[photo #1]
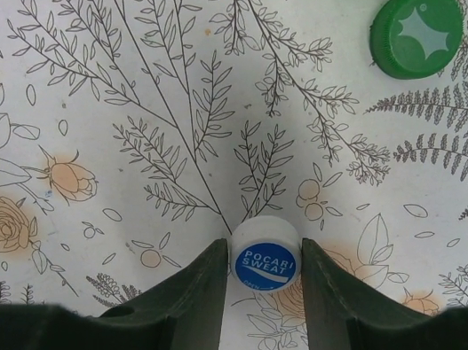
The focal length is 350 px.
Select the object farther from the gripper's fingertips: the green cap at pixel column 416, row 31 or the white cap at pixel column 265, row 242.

The green cap.

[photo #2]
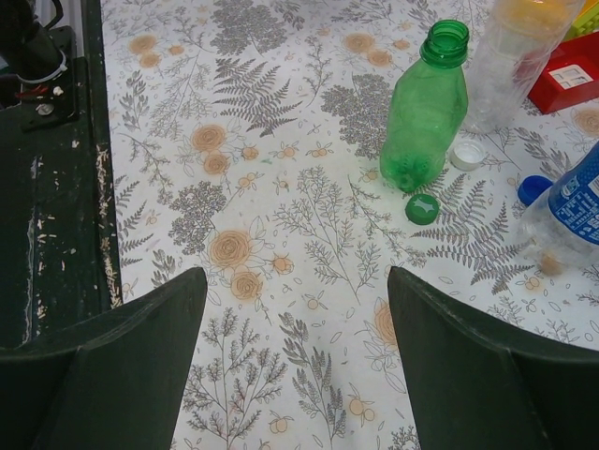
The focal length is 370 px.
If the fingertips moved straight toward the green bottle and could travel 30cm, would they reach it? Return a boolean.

True

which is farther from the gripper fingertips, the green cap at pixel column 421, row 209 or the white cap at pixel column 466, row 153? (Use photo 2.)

The white cap.

